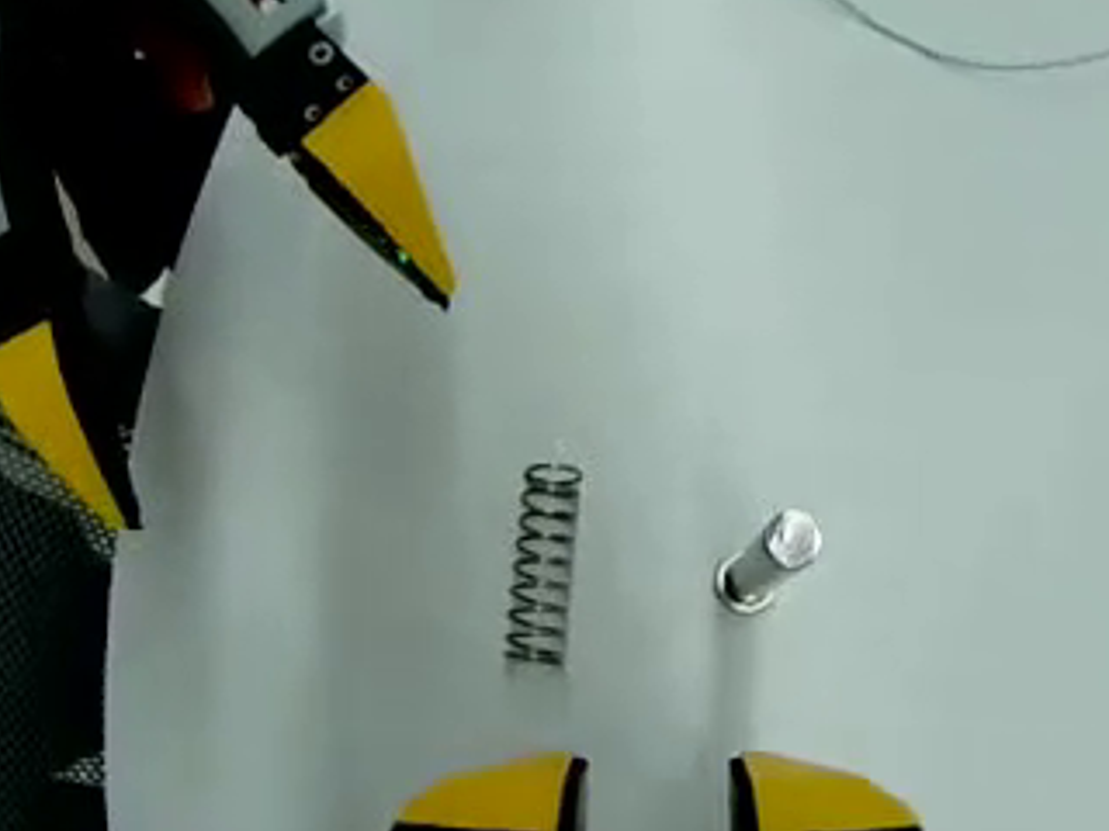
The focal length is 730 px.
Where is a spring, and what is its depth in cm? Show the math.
Location: (535, 635)
Edge pixels: (534, 662), (552, 466)
Size in the image = √((552 - 534)² + (662 - 466)²) = 197 px
True size ≈ 5.3 cm
Distance from the camera = focal length × true size / size in the image = 730 × 5.3 / 197 = 19.6 cm
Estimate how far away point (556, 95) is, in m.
0.256
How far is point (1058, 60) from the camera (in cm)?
29.0
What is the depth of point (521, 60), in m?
0.263
